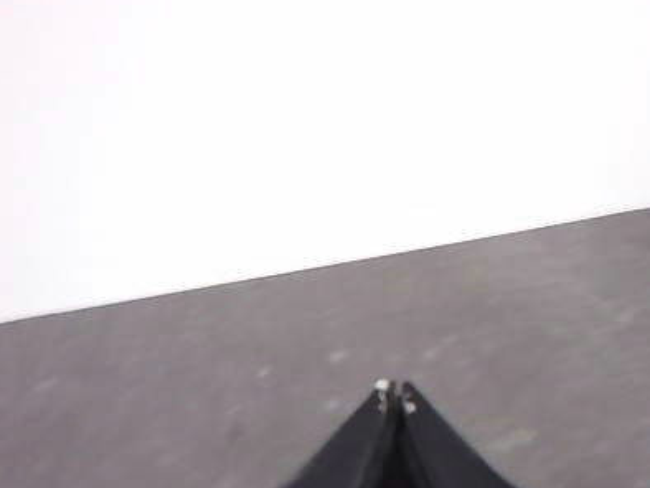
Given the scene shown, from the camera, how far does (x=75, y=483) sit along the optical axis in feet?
1.746

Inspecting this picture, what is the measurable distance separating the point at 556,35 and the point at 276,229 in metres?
0.349

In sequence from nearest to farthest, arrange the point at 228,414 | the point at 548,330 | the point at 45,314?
1. the point at 228,414
2. the point at 548,330
3. the point at 45,314

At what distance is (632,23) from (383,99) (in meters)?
0.273

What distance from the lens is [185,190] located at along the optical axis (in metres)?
0.752

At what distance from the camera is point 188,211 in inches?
29.97

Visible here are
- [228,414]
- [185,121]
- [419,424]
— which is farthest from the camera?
[185,121]

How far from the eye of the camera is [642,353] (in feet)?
1.914

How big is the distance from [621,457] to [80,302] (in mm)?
540

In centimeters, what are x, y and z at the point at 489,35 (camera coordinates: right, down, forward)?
(16.4, -20.8, 74.0)

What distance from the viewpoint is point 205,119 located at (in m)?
0.729

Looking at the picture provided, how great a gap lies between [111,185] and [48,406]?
0.719ft

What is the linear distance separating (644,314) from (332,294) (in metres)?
0.295

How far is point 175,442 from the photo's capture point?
22.02 inches

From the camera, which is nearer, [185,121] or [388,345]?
[388,345]

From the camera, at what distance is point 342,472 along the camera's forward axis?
0.314 ft

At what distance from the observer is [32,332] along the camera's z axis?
75.0 cm

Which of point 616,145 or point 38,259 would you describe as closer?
point 38,259

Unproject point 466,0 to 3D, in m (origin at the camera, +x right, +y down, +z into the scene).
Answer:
(0.137, -0.237, 0.724)

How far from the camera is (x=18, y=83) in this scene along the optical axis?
0.691m

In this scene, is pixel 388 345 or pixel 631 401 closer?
pixel 631 401

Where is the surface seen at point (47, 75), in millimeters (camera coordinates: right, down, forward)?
(-243, -149, 692)

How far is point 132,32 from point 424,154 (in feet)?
0.990
